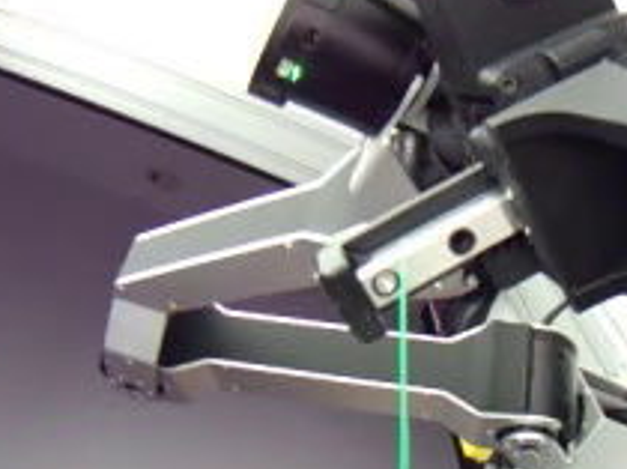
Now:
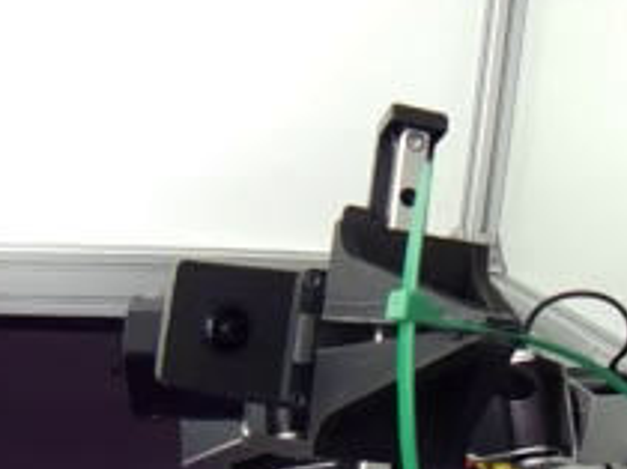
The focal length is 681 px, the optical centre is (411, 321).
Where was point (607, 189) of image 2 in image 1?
out of view
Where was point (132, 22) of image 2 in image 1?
out of view
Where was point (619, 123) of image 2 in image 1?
out of view
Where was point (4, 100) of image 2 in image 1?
out of view
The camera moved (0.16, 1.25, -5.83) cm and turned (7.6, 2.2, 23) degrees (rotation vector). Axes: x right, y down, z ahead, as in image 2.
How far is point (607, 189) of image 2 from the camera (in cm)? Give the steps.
Same point in image 1: out of view, so can't triangulate
Estimated depth ~ 61.9 cm
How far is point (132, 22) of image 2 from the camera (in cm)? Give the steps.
Same point in image 1: out of view, so can't triangulate
Estimated depth ~ 68.4 cm
